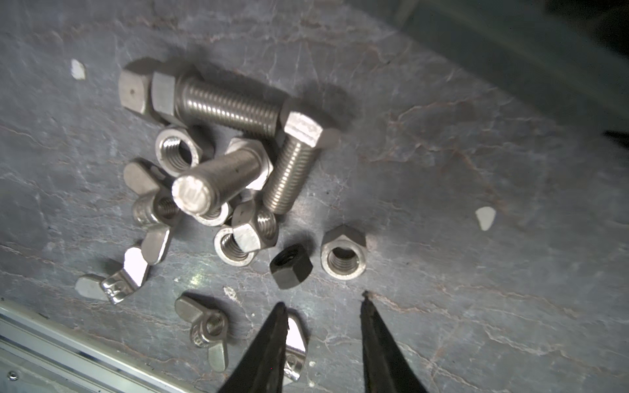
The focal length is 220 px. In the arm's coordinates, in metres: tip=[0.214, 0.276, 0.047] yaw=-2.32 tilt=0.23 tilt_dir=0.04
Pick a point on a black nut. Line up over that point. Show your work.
Black nut: pixel (291, 266)
Where the gripper would land: (328, 274)
Offset right in the image: about -0.017 m
Offset up in the image: about 0.008 m
Image right, in the arm's axes = (cos(yaw), sin(yaw)) = (cos(-2.32), sin(-2.32)) = (-0.681, -0.732)
Image up, in the arm's axes = (-sin(yaw), cos(yaw)) = (0.732, -0.681)
Move = offset right * image right + offset up * image up = -0.017 * (-0.681, -0.732) + 0.008 * (0.732, -0.681) = (0.017, 0.007) m
New position = tip + move = (0.214, 0.276) + (0.017, 0.007) = (0.231, 0.283) m
Length of the move = sqrt(0.017^2 + 0.007^2) = 0.018 m
Lined up before moving (within 0.02 m)? 0.018 < 0.02, so yes
